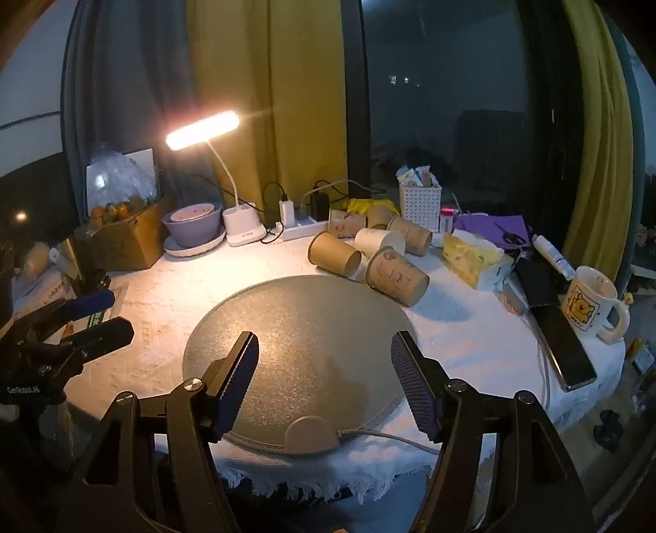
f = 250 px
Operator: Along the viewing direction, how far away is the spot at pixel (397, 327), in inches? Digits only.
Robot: 13
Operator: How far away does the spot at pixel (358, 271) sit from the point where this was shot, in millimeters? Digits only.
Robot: 462
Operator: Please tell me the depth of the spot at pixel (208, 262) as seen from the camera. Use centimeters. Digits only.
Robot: 53
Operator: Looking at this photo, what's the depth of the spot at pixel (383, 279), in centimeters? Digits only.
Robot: 37
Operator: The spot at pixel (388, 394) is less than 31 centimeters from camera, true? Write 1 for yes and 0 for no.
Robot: 1
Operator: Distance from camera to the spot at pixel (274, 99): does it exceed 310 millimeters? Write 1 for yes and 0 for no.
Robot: 1
